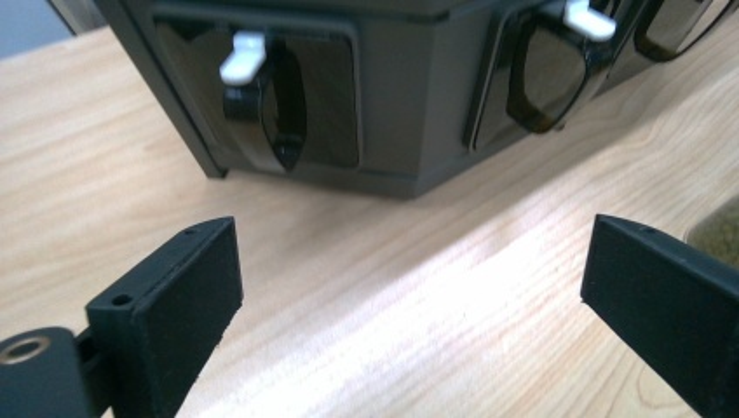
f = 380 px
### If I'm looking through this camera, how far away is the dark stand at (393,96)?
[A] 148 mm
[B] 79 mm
[A]

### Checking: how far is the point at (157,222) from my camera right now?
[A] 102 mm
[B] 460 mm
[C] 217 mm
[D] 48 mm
[C]

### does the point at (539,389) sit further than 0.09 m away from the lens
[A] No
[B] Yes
[B]

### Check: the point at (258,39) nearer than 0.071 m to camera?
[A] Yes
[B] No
[B]

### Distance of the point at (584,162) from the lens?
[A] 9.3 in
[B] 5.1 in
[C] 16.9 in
[A]

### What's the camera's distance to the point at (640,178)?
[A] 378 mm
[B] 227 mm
[B]

